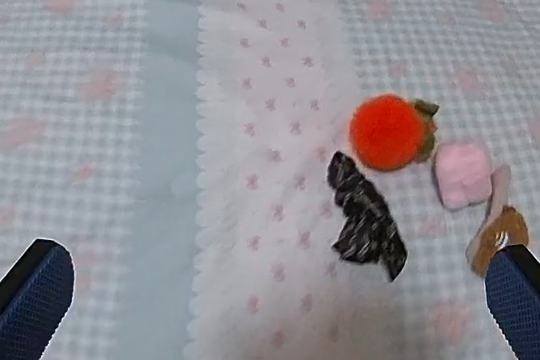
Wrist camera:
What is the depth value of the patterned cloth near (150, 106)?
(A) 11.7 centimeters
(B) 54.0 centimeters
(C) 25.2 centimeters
(B) 54.0 centimeters
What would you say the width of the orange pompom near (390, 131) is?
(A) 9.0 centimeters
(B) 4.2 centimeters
(A) 9.0 centimeters
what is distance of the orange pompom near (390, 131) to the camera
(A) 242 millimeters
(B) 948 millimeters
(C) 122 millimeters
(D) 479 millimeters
(D) 479 millimeters
